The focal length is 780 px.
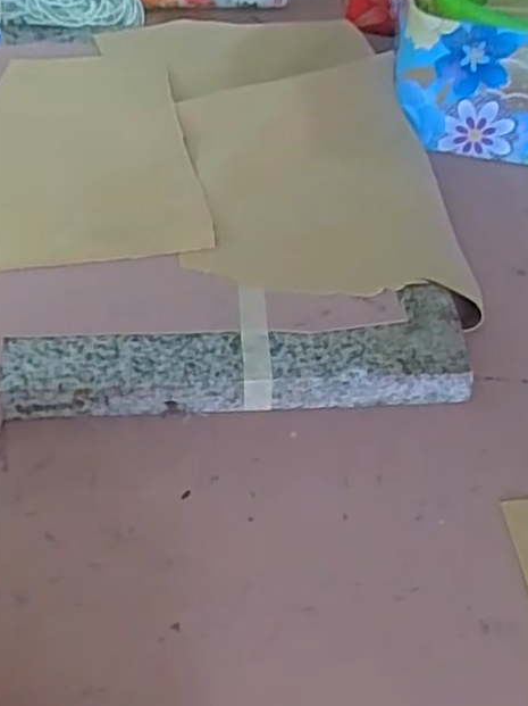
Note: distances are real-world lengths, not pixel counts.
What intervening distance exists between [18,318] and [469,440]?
0.250m

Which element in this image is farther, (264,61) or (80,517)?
(264,61)

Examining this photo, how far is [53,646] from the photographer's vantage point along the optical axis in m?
0.331

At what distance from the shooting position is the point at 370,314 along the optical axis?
43.7 cm

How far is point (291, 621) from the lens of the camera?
339 mm

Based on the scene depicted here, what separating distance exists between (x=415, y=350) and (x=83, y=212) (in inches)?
8.79

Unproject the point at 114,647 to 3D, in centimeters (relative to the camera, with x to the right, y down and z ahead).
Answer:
(-6.4, 12.5, 33.1)

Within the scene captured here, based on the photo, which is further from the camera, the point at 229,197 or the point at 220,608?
the point at 229,197

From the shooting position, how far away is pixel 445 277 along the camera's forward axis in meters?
0.460

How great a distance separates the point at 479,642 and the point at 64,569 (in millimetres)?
188

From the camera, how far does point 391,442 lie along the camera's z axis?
407 mm

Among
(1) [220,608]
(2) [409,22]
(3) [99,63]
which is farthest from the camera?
(3) [99,63]

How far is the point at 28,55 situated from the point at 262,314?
0.345 m

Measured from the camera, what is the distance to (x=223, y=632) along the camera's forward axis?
0.336 m

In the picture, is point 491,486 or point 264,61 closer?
point 491,486

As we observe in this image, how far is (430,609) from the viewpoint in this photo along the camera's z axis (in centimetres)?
34.2

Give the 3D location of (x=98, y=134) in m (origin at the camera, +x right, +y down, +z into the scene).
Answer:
(-0.114, -0.150, 0.551)

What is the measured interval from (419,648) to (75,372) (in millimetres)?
214

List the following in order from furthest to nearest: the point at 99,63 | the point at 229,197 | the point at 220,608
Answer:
the point at 99,63 > the point at 229,197 > the point at 220,608

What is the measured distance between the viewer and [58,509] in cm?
37.6

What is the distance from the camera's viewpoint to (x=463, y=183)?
0.584 m

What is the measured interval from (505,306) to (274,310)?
5.88 inches

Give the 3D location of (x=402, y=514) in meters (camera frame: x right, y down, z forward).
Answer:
(0.068, 0.079, 0.377)
